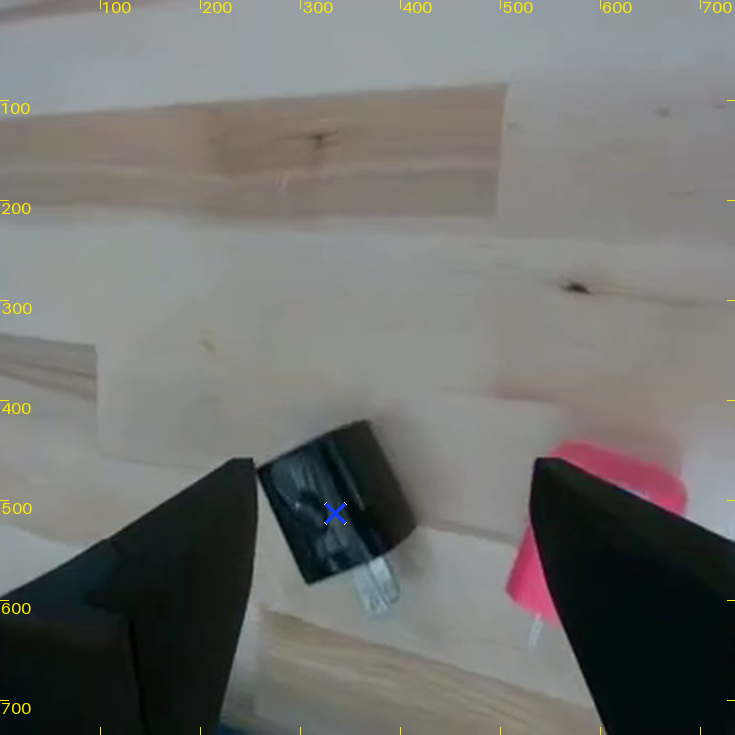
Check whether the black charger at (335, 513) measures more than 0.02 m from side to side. Yes.
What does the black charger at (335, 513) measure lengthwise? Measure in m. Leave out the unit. 0.055
